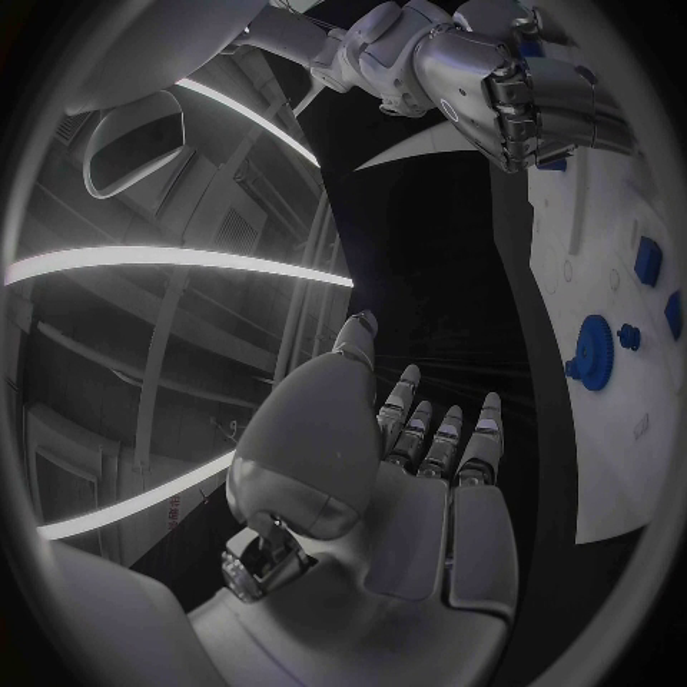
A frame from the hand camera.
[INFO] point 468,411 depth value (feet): 2.6
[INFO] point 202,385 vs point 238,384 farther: point 238,384
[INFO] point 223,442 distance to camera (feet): 7.2
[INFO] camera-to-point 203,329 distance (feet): 5.6
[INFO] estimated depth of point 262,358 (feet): 7.4
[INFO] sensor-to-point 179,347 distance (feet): 5.6
